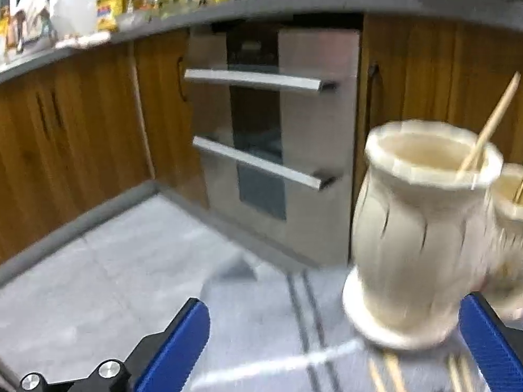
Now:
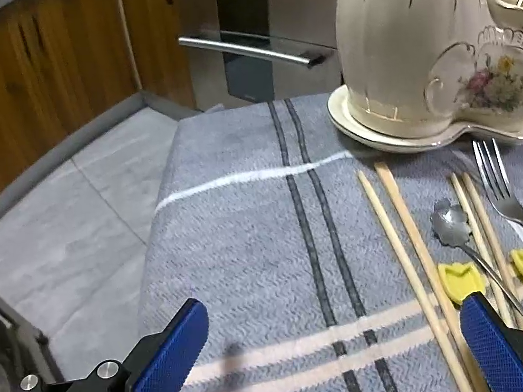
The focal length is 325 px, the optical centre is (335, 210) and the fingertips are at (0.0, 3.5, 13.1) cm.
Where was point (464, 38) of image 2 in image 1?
[467, 266]
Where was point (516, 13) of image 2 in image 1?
[519, 223]
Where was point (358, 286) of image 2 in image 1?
out of view
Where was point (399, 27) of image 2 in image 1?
[410, 270]
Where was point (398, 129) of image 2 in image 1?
[404, 325]
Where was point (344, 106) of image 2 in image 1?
[357, 299]
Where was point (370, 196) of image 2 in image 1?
[377, 388]
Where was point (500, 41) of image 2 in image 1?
[501, 248]
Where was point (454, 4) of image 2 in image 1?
[461, 245]
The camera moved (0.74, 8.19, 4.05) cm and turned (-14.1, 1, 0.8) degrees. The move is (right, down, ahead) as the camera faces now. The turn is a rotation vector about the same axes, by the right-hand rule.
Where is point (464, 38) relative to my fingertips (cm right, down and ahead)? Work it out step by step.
Match in image 1: (467, 266)
Lens distortion: too large to triangulate
Depth ≈ 15.1 cm
Right of the camera ≈ 7.1 cm
Down from the camera ≈ -9.5 cm
Offset = (right, down, depth) - fingertips = (7.1, -9.5, 15.1) - (0.0, 3.5, 13.1) = (7.1, -13.0, 2.0) cm
If I closed now, would that point be between the fingertips? no
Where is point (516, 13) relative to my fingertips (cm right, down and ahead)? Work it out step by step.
Match in image 1: (519, 223)
Lens distortion: too large to triangulate
Depth ≈ 15.5 cm
Right of the camera ≈ 11.6 cm
Down from the camera ≈ -12.6 cm
Offset = (right, down, depth) - fingertips = (11.6, -12.6, 15.5) - (0.0, 3.5, 13.1) = (11.6, -16.1, 2.4) cm
If I closed now, would that point be between the fingertips? no
